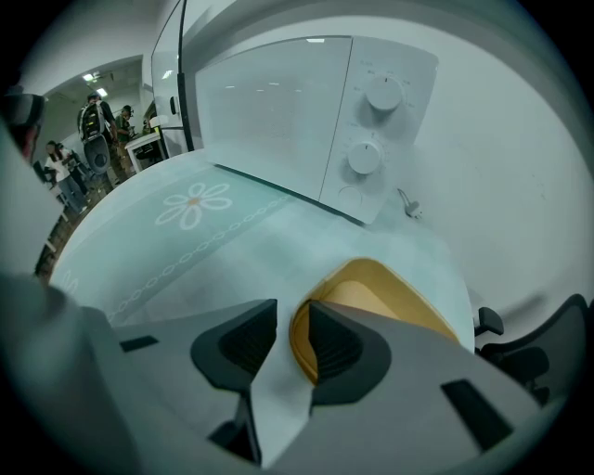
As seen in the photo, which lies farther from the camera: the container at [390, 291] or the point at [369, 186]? point at [369, 186]
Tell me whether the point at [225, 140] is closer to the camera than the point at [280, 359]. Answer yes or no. No
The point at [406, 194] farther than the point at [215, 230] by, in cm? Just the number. 22.2
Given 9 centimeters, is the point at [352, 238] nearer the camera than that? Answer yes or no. No
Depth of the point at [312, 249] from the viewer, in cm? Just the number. 18.7
